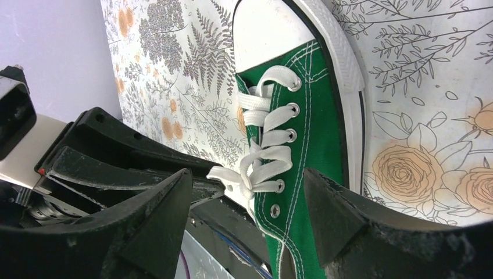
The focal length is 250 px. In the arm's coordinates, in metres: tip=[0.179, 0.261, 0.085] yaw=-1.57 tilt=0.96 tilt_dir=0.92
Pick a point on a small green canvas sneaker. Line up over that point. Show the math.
Small green canvas sneaker: at (300, 78)
Spot straight below the gripper: (280, 159)
Gap right in the picture ≈ 0.000 m
Gap up in the picture ≈ 0.051 m
Picture right, in the arm's axes = (cos(yaw), sin(yaw)) = (cos(-1.57), sin(-1.57)) = (0.001, -1.000)
Picture up, in the arm's axes = (-sin(yaw), cos(yaw)) = (1.000, 0.001)
Move = gap right × picture right + gap up × picture up = 0.000 × (0.001, -1.000) + 0.051 × (1.000, 0.001) = (0.051, 0.000) m
Goal = tip + move = (0.179, 0.261) + (0.051, 0.000) = (0.230, 0.261) m
Length of the move = √(0.051² + 0.000²) = 0.051 m
Already lined up (within 0.02 m)? 0.051 ≥ 0.02, so no
